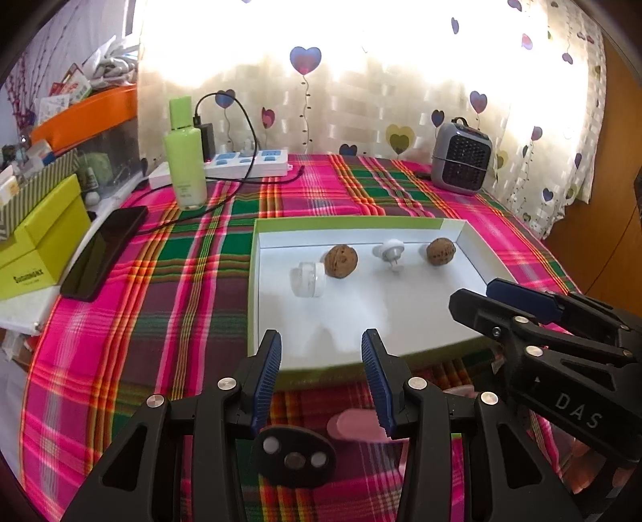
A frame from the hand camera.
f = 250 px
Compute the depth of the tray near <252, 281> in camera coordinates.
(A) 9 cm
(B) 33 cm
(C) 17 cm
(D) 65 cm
(C) 17 cm
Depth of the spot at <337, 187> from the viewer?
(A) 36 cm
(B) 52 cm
(A) 36 cm
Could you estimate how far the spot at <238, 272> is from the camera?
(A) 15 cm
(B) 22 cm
(B) 22 cm
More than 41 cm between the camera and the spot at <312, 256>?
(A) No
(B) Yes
(A) No
